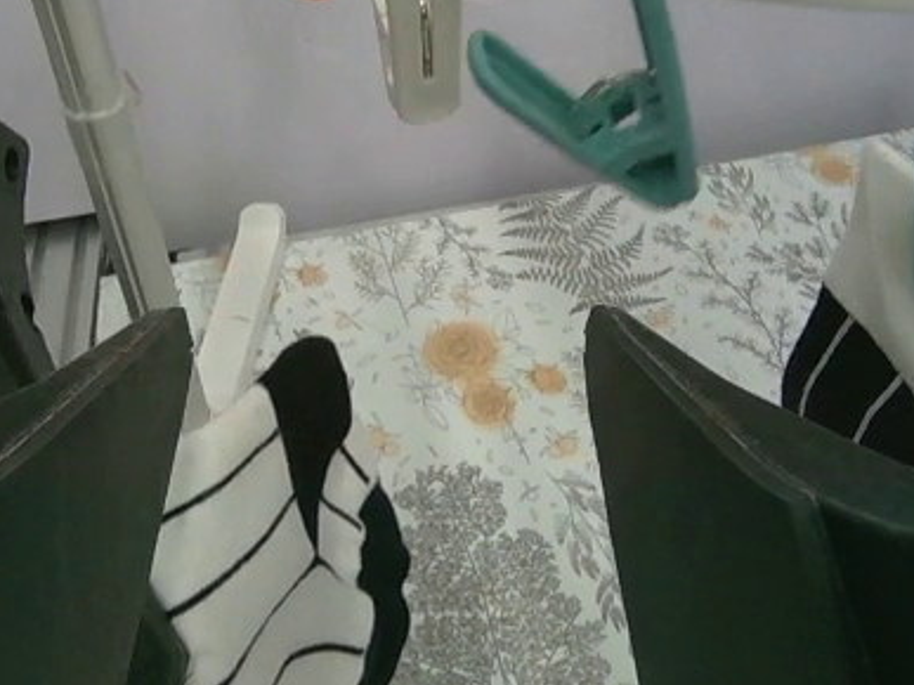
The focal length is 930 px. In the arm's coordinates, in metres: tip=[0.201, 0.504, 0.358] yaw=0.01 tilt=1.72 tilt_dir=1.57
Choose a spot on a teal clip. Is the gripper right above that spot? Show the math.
Teal clip: at (593, 124)
Spot straight below the gripper: below the picture
Offset right in the picture ≈ 0.036 m
Offset up in the picture ≈ 0.026 m
Picture right, in the arm's axes = (cos(yaw), sin(yaw)) = (cos(0.01), sin(0.01)) = (1.000, 0.010)
Picture up, in the arm's axes = (-sin(yaw), cos(yaw)) = (-0.010, 1.000)
Move = offset right × picture right + offset up × picture up = 0.036 × (1.000, 0.010) + 0.026 × (-0.010, 1.000) = (0.036, 0.026) m
Target = tip + move = (0.201, 0.504) + (0.036, 0.026) = (0.237, 0.530) m
Length of the move = √(0.036² + 0.026²) = 0.044 m
Lined up (within 0.02 m)? 0.044 ≥ 0.02, so no
